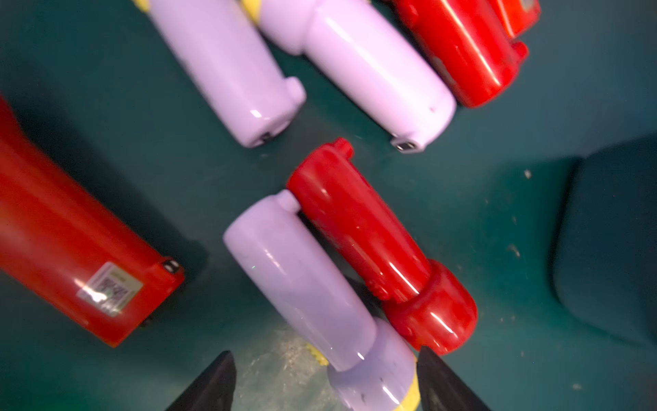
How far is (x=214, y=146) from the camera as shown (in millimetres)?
126

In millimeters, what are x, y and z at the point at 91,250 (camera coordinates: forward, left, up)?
(88, 90, -12)

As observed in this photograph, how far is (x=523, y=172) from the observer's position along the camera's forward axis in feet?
0.610

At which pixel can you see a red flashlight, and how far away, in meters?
[370,228], 0.112 meters

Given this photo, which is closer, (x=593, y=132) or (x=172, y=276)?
(x=172, y=276)

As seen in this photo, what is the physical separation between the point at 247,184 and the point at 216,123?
0.035 m

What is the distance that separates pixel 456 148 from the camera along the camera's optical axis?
0.168 meters

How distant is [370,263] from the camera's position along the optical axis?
0.115m

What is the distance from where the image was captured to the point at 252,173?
0.432 feet

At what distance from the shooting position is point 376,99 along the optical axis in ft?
0.402

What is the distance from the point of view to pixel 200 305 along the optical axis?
0.411 feet

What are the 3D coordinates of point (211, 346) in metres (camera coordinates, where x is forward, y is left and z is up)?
(0.127, 0.063, -0.066)

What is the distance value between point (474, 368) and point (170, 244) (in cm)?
22.5

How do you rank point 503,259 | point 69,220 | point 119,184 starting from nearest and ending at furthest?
point 69,220 < point 119,184 < point 503,259

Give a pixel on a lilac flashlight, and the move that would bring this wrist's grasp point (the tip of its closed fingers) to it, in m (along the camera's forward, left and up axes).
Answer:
[301, 285], offset (0.010, 0.010, 0.022)

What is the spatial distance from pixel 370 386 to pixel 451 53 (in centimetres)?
17.7

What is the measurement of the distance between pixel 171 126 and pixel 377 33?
11.4 cm

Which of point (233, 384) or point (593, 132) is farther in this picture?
point (593, 132)

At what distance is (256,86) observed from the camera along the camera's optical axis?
4.01 inches
